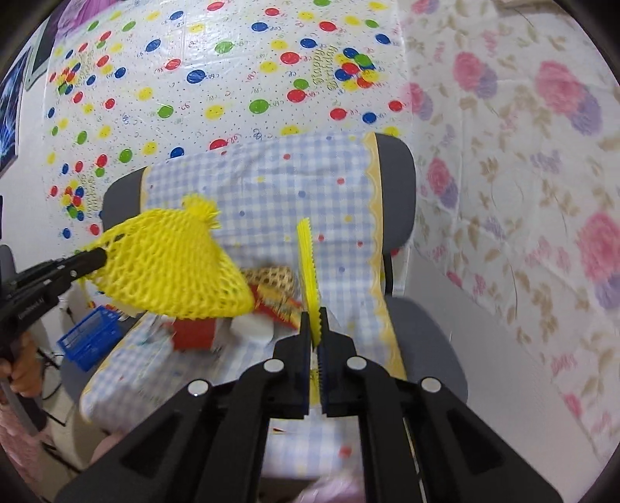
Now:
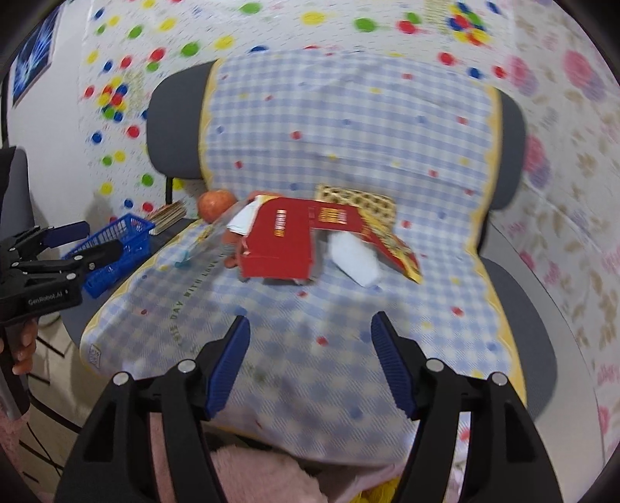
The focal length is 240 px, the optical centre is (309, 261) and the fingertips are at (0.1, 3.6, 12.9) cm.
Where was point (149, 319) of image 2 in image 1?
[124, 382]
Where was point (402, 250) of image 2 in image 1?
[295, 312]
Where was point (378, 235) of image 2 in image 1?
[269, 305]
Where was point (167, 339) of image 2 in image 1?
[137, 394]
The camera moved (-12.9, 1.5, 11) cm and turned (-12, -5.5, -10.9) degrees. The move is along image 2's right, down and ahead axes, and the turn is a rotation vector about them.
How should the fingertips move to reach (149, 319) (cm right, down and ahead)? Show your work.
In image 1: (124, 382)
Lens distortion: too large to triangulate
Estimated depth ≈ 24.7 cm
Right of the camera ≈ -20.2 cm
Down from the camera ≈ 7.3 cm
From the fingertips = (right, down, depth) - fingertips = (-20.2, 7.3, 24.7) - (0.1, 3.6, 12.9) = (-20.3, 3.7, 11.8) cm
If I closed now, would that point be between the fingertips? no
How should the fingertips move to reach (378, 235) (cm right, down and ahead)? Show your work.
In image 1: (269, 305)
Lens distortion: small
Without the rotation = (269, 305) rotated by (12, 5.5, 10.9) degrees = (290, 248)
Shift in x = 290 - 378 = -88 px
Pixels from centre = 290 - 309 = -19 px
Depth = (focal length · move right - pixels from centre · move ahead) / shift = (240 · (-12.9) - (-19) · 11) / (-88) = (-3096 - (-209)) / (-88) = -2887 / (-88) = 32.8 cm
Right of the camera ≈ 9.8 cm
Down from the camera ≈ -3.7 cm
From the fingertips = (right, down, depth) - fingertips = (9.8, -3.7, 32.8) - (0.1, 3.6, 12.9) = (9.7, -7.3, 19.9) cm
If I closed now, would that point be between the fingertips? no
